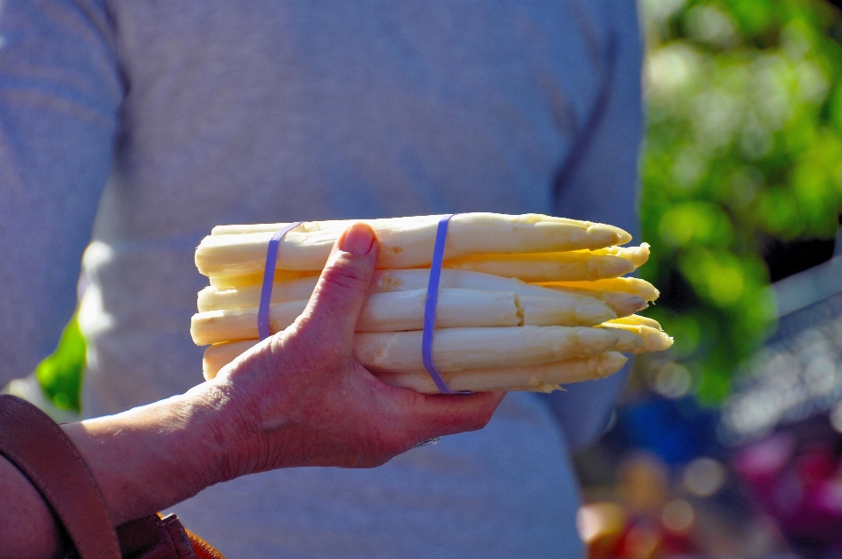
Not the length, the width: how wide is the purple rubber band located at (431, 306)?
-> 0.5cm
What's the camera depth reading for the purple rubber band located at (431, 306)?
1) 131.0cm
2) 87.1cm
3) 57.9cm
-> 3
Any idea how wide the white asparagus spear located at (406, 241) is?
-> 2.2cm
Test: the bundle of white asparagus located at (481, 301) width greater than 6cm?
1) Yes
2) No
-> 1
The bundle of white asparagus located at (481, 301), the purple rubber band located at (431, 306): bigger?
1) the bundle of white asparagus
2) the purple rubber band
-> 1
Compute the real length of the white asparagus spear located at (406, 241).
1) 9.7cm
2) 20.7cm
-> 2
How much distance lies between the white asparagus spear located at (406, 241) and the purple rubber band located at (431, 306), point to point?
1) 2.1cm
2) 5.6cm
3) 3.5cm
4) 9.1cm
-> 3
